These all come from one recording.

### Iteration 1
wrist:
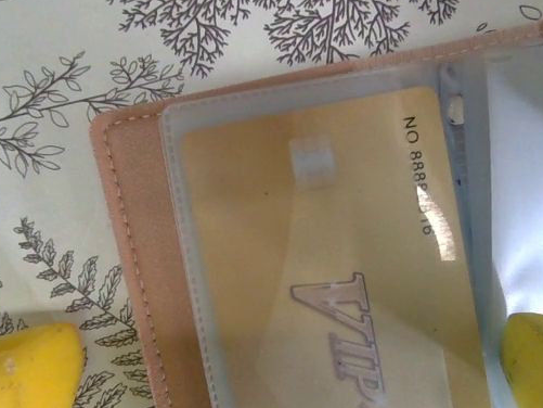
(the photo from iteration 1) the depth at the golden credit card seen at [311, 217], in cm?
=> ~9.1 cm
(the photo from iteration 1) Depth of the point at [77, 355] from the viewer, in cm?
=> ~9.7 cm

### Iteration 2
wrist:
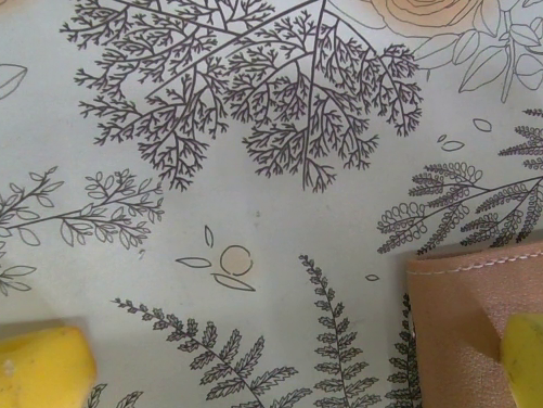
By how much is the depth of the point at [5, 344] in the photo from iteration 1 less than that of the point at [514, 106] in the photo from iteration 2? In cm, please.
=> 2.6 cm
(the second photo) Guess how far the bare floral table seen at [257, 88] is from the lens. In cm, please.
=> ~10.0 cm
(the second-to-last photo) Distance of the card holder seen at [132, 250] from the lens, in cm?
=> ~9.9 cm
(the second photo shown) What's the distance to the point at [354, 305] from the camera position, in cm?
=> ~10.4 cm
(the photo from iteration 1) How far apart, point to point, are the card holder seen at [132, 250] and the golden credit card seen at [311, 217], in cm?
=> ~4.2 cm
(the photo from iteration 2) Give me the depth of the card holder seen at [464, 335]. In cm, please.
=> ~9.7 cm
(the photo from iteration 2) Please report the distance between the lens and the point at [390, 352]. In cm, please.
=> ~10.5 cm
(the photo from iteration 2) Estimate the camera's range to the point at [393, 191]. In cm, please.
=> ~10.5 cm
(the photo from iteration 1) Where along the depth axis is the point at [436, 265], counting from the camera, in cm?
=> ~9.1 cm
